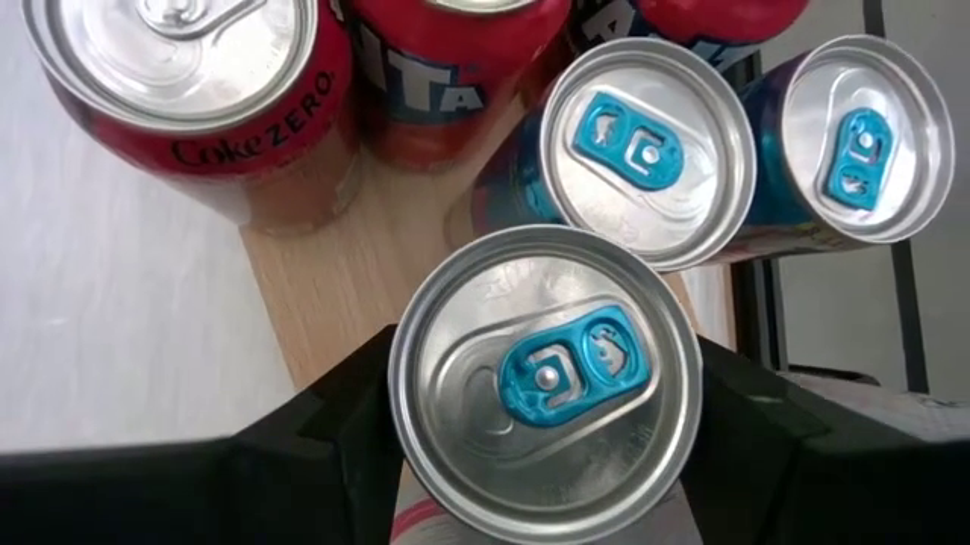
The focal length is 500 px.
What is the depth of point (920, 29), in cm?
131.5
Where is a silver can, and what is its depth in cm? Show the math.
Pixel: (846, 106)
Edge pixels: (821, 46), (842, 248)
Apparent size = √((842 − 821)² + (248 − 46)²) = 203 px
Real size ≈ 5.0 cm
Depth = focal length × real size / apparent size = 500 × 5.0 / 203 = 12.3 cm
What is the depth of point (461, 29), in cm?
11.9
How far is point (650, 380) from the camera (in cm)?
8.4
